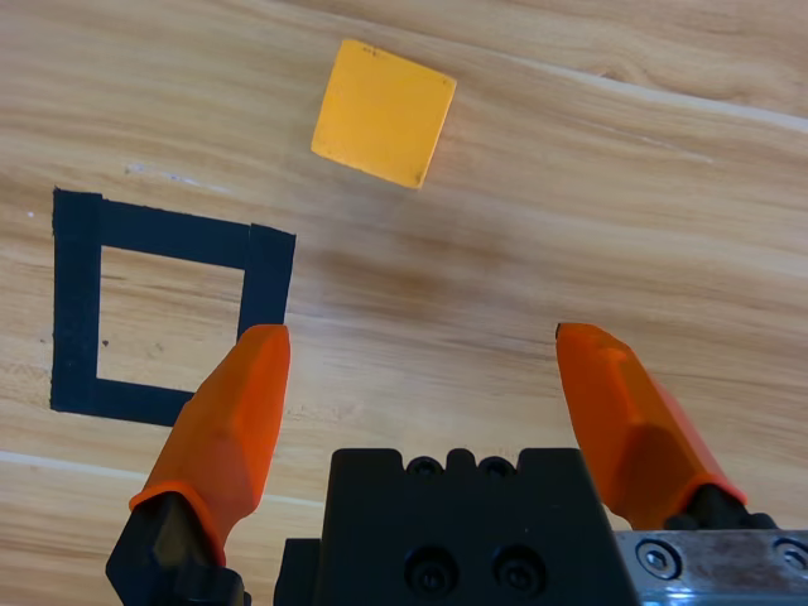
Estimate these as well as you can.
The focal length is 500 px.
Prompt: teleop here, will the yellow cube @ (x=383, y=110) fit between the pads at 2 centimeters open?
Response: nope

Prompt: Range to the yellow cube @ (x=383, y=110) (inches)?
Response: 6.5 inches

